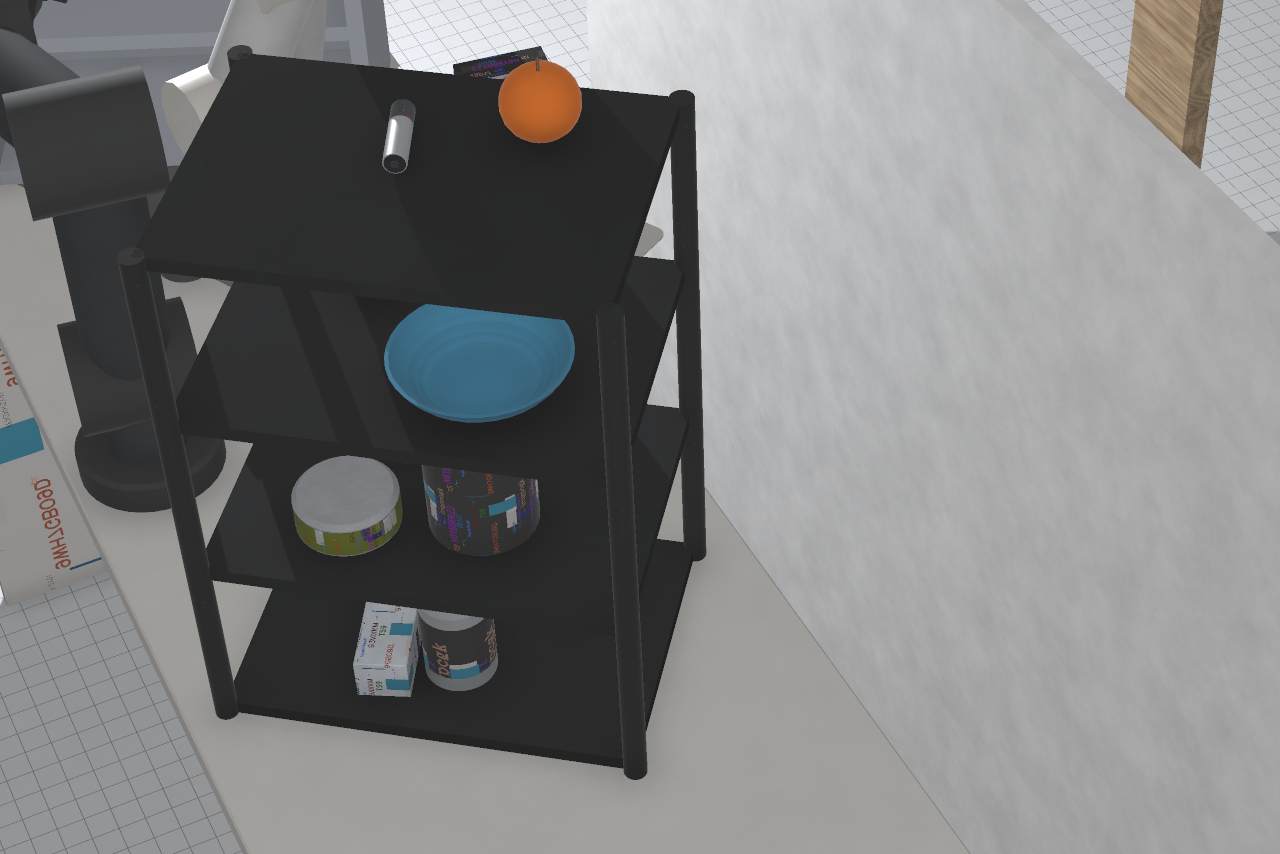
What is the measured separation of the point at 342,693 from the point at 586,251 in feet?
1.73

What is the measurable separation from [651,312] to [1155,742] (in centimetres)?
71.3

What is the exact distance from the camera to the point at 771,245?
295.9 centimetres

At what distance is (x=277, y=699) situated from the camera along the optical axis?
2.25 m

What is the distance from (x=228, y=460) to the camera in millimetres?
2472

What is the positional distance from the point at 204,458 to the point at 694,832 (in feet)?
1.92

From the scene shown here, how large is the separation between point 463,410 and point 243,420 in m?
0.16

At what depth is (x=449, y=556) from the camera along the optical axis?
2.14m

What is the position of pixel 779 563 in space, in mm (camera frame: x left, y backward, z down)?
(-167, -3279, 163)

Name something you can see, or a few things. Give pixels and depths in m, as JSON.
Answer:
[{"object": "battery", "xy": [399, 136], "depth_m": 1.979}]

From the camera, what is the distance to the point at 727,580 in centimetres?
234.4

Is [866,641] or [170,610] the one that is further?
[866,641]

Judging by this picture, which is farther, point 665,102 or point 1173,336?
point 1173,336

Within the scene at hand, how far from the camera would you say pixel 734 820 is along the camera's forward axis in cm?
215.8

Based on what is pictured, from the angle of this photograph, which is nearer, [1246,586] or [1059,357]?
[1246,586]

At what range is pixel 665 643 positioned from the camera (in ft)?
7.47

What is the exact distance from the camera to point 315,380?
205.6 cm

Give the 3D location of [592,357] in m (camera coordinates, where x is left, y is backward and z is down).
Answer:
(0.036, -2.064, -0.052)
